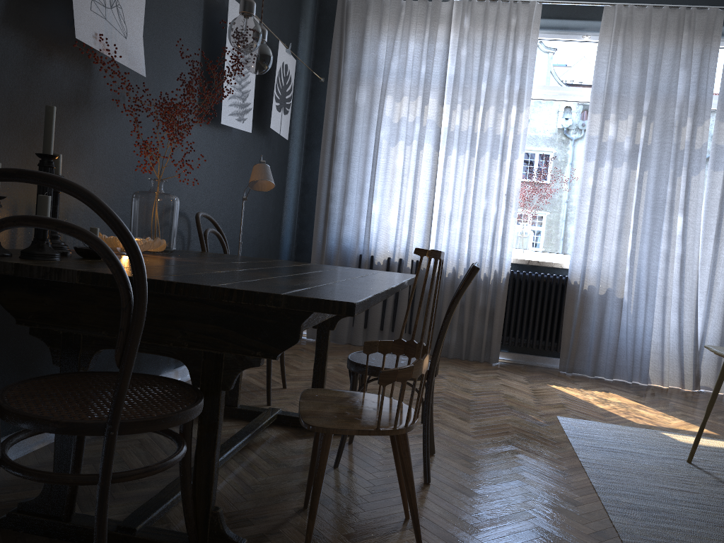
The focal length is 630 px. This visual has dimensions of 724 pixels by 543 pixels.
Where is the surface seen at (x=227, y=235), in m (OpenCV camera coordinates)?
(-0.83, -0.28, 3.85)

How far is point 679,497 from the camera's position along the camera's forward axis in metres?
2.39

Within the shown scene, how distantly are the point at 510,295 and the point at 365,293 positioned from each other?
3526mm

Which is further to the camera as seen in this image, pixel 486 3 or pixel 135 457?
pixel 486 3

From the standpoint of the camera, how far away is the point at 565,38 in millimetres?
5062

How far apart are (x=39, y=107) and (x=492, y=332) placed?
361 centimetres

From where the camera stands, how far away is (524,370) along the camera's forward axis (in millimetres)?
4742

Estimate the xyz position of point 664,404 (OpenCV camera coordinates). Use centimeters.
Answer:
(195, 79, 404)

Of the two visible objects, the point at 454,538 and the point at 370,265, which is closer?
the point at 454,538

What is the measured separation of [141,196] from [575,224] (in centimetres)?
344

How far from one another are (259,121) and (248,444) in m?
2.41

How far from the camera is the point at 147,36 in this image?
272cm

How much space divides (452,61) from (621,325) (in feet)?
7.87

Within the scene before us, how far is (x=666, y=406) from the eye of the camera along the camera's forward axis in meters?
3.98

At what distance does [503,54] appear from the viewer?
15.7 ft

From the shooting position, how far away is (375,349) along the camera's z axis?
201 centimetres

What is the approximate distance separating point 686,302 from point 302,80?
11.1 ft

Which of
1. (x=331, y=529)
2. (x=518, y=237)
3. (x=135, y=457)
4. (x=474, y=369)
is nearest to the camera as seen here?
(x=331, y=529)

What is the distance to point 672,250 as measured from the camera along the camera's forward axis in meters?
4.58

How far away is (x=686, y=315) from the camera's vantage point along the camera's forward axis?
4.59m

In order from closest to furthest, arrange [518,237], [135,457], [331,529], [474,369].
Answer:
[331,529] → [135,457] → [474,369] → [518,237]

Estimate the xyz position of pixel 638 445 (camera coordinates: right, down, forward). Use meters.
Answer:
(1.34, 0.79, 3.04)

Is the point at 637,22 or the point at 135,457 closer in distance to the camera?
the point at 135,457
